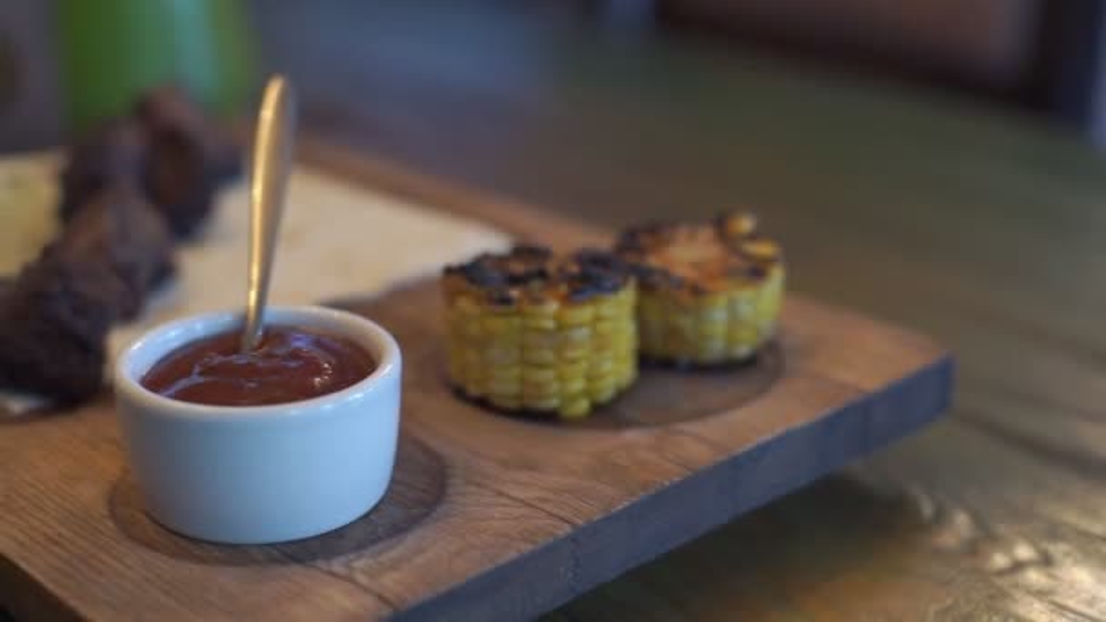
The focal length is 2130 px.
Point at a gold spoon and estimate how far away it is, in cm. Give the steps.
Position in the image: (268, 200)
Edge pixels: (250, 350), (282, 77)
Span in pixels = √((282 - 250)² + (350 - 77)²) = 275 px
Actual span ≈ 7.6 cm
Distance = focal length × actual span / span in pixels = 2130 × 7.6 / 275 = 58.9 cm
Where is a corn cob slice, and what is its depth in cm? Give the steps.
Position in the image: (541, 330)
Edge pixels: (446, 321), (635, 339)
Span in pixels = √((635 - 446)² + (339 - 321)²) = 190 px
Actual span ≈ 5.2 cm
Distance = focal length × actual span / span in pixels = 2130 × 5.2 / 190 = 58.3 cm
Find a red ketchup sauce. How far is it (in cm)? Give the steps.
Position in the image: (259, 368)
Edge pixels: (142, 377), (373, 361)
Span in pixels = √((373 - 142)² + (377 - 361)²) = 232 px
Actual span ≈ 5.6 cm
Distance = focal length × actual span / span in pixels = 2130 × 5.6 / 232 = 51.4 cm
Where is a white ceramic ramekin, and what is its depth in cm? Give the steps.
Position in the image: (261, 442)
Edge pixels: (126, 446), (395, 431)
Span in pixels = √((395 - 126)² + (446 - 431)²) = 269 px
Actual span ≈ 6.4 cm
Distance = focal length × actual span / span in pixels = 2130 × 6.4 / 269 = 50.7 cm
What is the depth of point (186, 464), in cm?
50.3
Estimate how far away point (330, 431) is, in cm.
50.3
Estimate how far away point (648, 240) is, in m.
0.64
